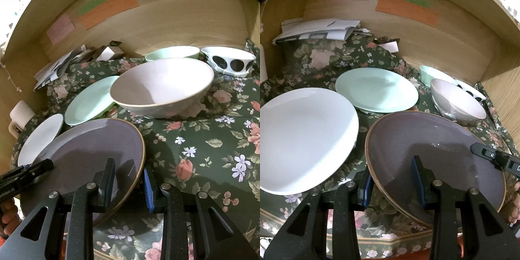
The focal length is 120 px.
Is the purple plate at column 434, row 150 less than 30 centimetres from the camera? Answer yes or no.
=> Yes
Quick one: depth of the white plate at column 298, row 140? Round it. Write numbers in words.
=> Thirteen centimetres
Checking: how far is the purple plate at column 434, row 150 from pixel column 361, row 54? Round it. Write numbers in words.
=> Twenty-six centimetres
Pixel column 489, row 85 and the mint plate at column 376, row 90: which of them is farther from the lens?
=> Pixel column 489, row 85
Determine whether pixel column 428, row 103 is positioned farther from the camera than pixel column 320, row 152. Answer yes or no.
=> Yes
